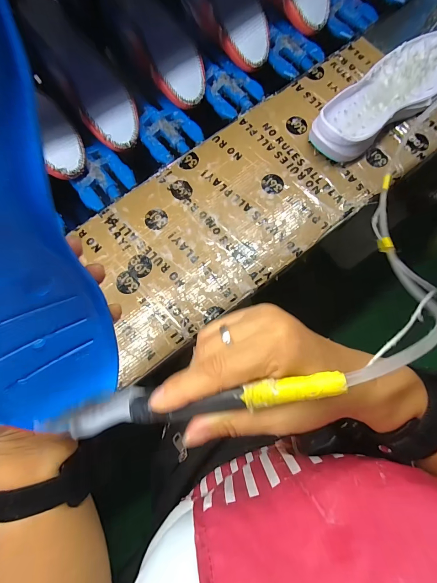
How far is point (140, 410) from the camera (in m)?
0.162
